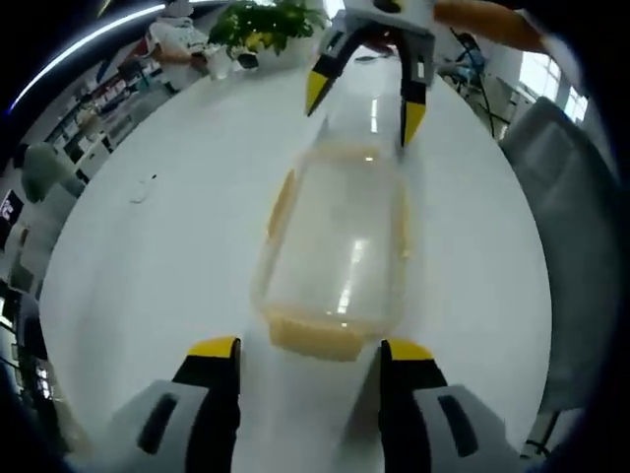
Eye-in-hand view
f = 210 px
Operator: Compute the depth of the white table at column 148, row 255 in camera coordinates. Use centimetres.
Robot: 19
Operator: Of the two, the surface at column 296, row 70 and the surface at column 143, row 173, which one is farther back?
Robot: surface at column 296, row 70
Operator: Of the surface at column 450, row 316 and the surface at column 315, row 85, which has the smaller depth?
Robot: surface at column 450, row 316
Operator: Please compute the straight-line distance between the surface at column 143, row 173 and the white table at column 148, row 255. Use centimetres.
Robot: 23
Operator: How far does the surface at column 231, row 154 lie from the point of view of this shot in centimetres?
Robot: 25
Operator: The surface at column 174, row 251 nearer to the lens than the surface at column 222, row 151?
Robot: Yes
